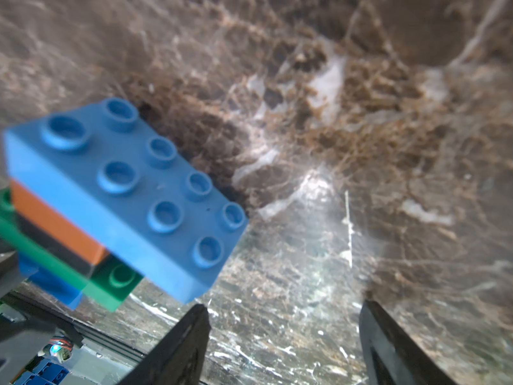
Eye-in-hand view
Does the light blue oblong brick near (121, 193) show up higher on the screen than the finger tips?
Yes
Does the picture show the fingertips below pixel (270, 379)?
No
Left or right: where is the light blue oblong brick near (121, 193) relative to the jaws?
Left
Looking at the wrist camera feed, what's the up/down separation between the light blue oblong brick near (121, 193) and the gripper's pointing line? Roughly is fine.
60 millimeters up
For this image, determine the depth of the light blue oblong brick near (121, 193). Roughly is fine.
Approximately 61 millimeters
